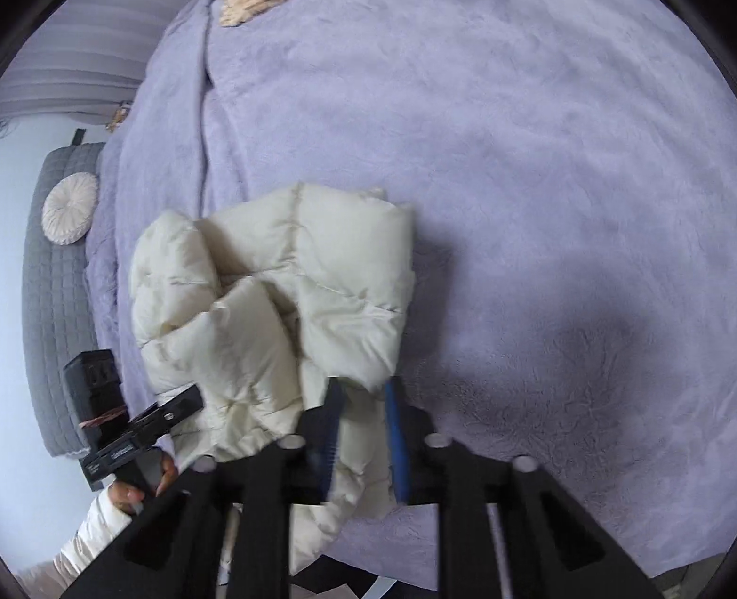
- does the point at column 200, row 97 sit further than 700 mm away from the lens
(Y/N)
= N
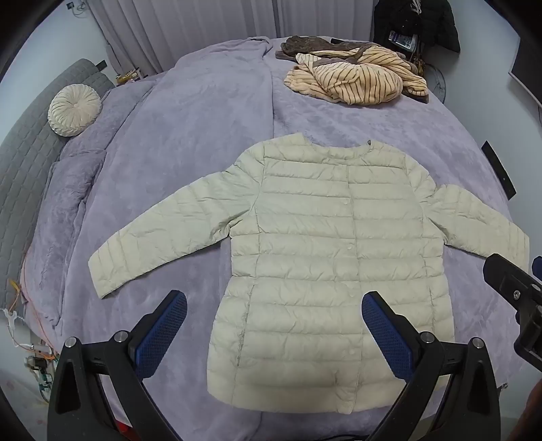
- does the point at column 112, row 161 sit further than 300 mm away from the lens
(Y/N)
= Y
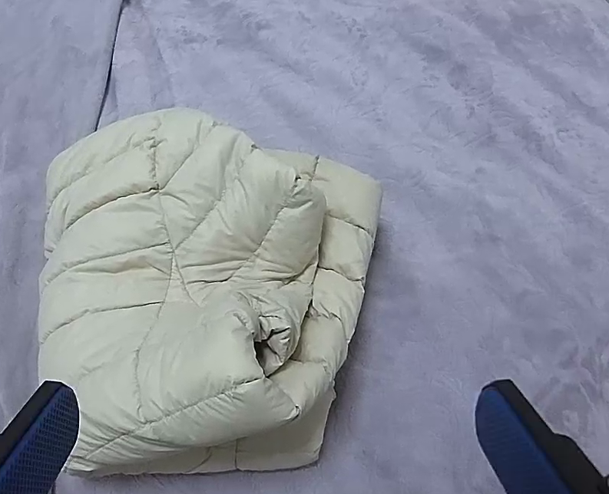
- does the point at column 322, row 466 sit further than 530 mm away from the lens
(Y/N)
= N
